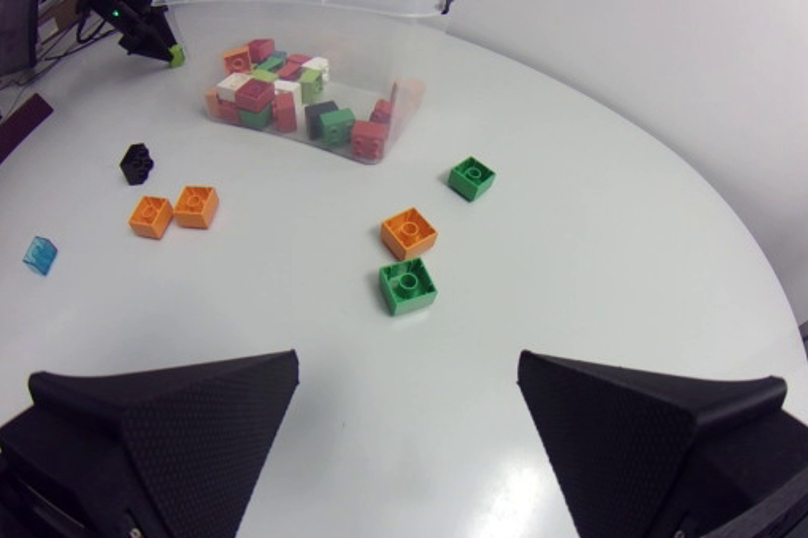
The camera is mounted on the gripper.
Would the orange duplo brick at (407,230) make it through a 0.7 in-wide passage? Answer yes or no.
no

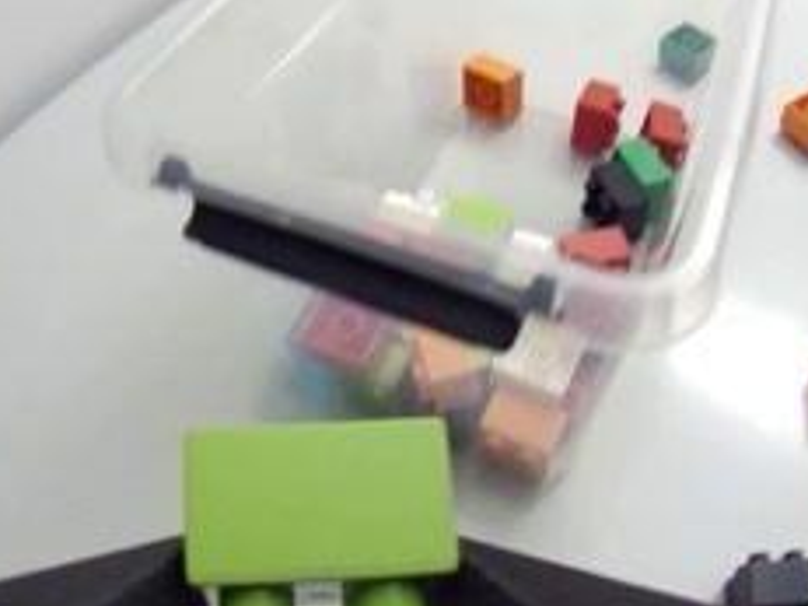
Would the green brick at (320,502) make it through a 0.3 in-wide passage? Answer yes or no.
no

